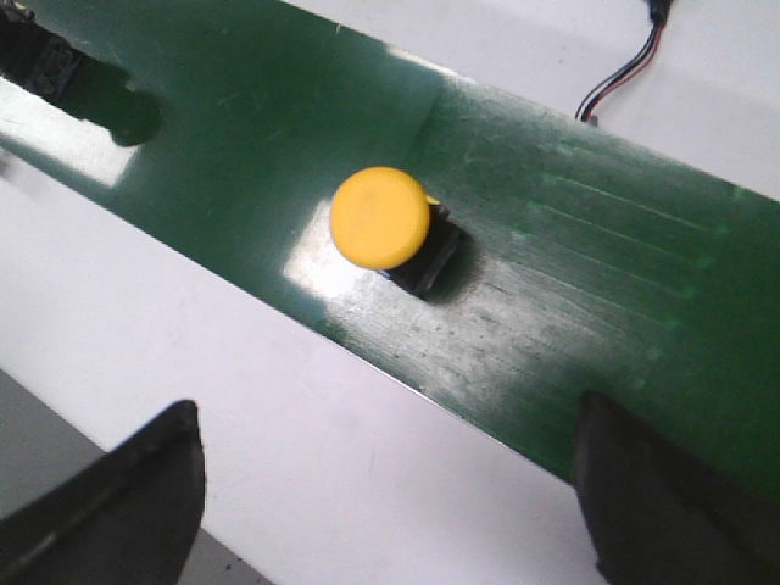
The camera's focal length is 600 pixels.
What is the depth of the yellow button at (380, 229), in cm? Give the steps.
Physical size ~ 3.6 cm
Endpoints: (380, 167), (380, 268)
Size in pixels = 268 - 167 = 101 px
Distance = focal length * physical size / size in pixels = 600 * 3.6 / 101 = 21.4 cm
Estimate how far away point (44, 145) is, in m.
0.358
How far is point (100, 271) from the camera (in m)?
0.419
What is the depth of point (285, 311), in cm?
29.8
